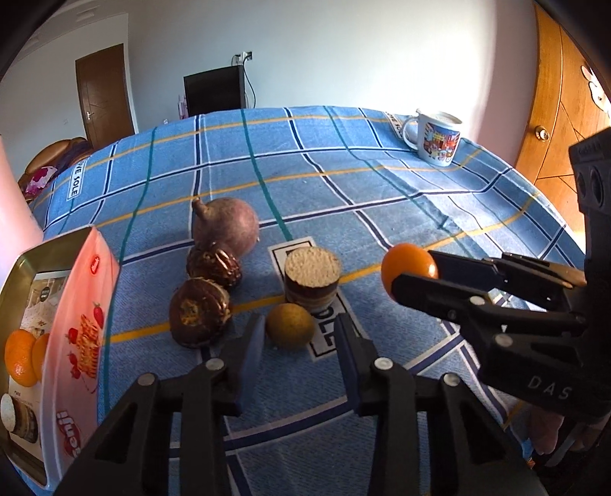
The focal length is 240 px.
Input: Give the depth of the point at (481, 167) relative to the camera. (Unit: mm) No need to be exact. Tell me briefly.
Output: Roughly 323 millimetres from the viewpoint.
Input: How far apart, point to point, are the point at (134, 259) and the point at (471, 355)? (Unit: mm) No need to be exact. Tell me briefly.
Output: That's roughly 280 millimetres.
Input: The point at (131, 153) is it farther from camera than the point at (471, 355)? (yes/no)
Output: Yes.
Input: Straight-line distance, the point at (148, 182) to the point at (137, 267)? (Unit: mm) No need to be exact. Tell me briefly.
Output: 167 millimetres
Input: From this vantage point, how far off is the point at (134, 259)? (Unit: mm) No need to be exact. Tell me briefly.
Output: It's 172 millimetres away.
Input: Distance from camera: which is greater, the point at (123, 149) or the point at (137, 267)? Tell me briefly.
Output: The point at (123, 149).
